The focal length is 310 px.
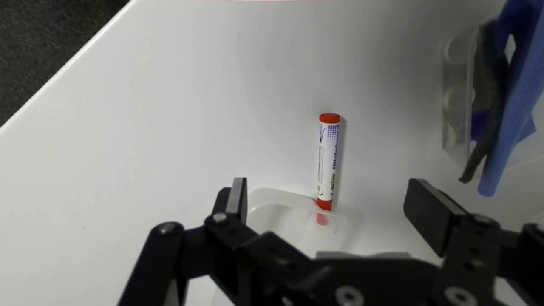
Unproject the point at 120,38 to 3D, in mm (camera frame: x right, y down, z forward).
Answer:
(-124, -96, 256)

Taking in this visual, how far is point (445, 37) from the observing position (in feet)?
1.06

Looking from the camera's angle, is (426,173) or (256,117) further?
(426,173)

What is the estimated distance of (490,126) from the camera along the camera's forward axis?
28.0cm

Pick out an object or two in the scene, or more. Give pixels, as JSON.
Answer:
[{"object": "clear tub", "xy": [272, 196]}]

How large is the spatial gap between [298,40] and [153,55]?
0.13m

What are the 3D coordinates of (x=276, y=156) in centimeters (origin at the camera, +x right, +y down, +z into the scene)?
(0.4, 0.2, 33.0)

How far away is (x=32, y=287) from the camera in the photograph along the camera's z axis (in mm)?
321

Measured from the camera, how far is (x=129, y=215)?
316 millimetres

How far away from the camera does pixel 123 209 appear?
1.024 ft

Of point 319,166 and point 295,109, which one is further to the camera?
point 319,166

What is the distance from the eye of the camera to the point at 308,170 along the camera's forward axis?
13.64 inches

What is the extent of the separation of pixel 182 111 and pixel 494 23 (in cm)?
28.6

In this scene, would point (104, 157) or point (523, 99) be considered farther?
point (104, 157)

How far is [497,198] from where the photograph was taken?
17.02 inches

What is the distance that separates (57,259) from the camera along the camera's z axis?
1.037 ft

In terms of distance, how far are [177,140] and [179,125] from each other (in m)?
0.02

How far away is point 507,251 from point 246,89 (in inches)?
9.17
